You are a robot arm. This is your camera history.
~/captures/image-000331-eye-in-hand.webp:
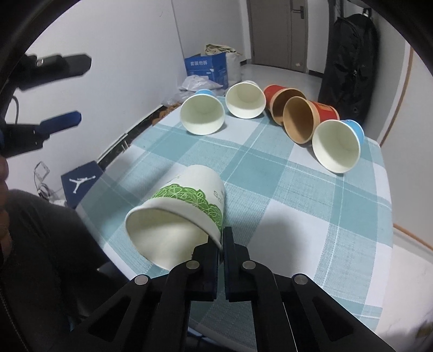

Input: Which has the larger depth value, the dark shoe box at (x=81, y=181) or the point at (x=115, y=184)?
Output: dark shoe box at (x=81, y=181)
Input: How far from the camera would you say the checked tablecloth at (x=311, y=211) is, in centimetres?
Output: 16.5
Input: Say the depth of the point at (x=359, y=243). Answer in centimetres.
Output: 13.0
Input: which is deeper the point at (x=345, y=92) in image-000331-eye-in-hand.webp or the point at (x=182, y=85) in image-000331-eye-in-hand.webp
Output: point at (x=182, y=85) in image-000331-eye-in-hand.webp
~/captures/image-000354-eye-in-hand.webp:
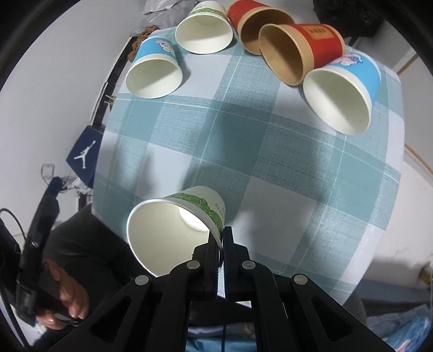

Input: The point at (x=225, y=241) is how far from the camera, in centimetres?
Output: 10.0
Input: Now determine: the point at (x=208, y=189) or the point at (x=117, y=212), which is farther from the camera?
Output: point at (x=117, y=212)
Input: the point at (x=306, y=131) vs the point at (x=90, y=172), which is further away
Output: point at (x=90, y=172)
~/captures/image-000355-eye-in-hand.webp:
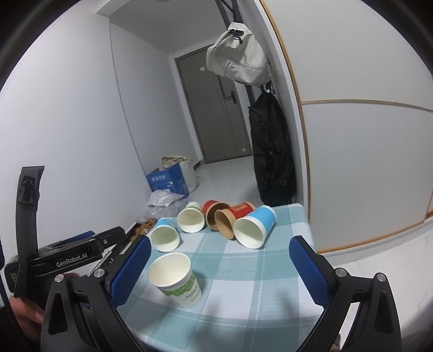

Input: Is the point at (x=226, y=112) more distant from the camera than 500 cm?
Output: no
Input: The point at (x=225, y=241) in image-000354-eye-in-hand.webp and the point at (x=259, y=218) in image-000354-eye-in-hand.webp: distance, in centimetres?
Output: 7.8
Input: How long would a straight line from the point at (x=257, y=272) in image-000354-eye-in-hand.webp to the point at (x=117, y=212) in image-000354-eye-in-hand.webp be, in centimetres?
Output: 24.2
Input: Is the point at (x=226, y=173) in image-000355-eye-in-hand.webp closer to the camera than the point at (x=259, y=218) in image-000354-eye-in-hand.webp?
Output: no
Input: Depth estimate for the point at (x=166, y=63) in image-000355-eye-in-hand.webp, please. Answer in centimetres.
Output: 207.5
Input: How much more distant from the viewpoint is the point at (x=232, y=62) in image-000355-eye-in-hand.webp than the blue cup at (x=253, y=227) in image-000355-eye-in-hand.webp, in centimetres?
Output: 13.1
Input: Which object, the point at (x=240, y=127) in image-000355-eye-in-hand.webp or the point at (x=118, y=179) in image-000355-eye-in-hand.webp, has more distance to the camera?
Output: point at (x=240, y=127) in image-000355-eye-in-hand.webp
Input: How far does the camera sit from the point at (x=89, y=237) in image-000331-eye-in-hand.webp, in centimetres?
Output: 17.0
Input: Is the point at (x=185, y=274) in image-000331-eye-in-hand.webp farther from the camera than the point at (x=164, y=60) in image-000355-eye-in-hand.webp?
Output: no
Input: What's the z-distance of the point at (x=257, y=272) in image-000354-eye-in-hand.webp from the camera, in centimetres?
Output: 7.1
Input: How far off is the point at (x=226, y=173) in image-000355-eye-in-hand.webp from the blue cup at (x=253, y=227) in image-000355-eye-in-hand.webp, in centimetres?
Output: 186.9
